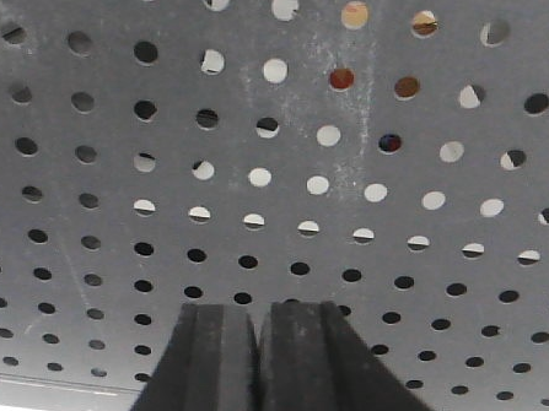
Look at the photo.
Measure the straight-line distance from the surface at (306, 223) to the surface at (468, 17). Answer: 7.1cm
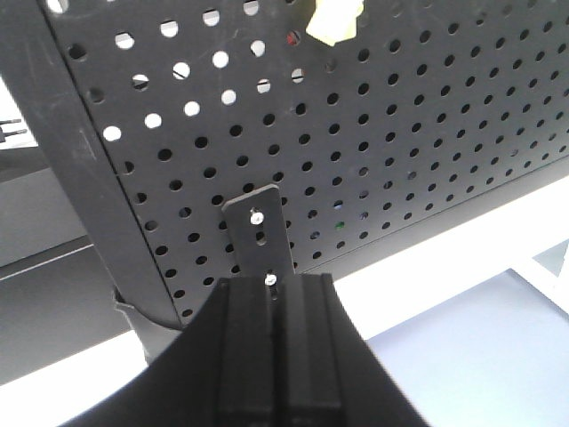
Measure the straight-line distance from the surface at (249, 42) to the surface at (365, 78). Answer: 6.0cm
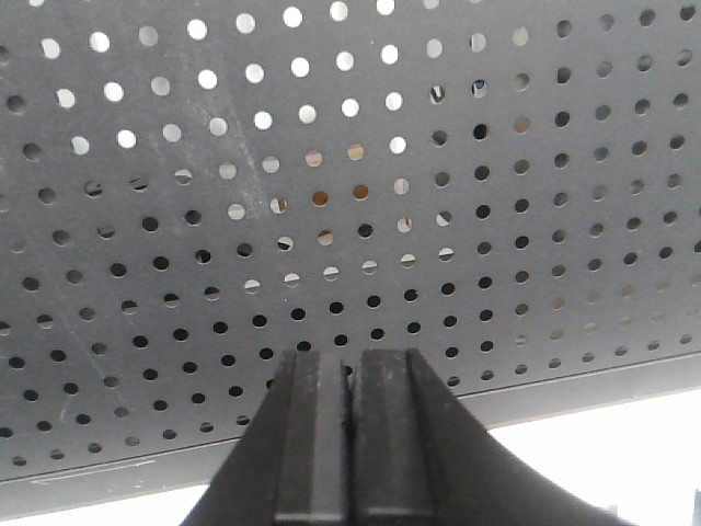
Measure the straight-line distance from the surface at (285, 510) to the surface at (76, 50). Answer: 16.1cm
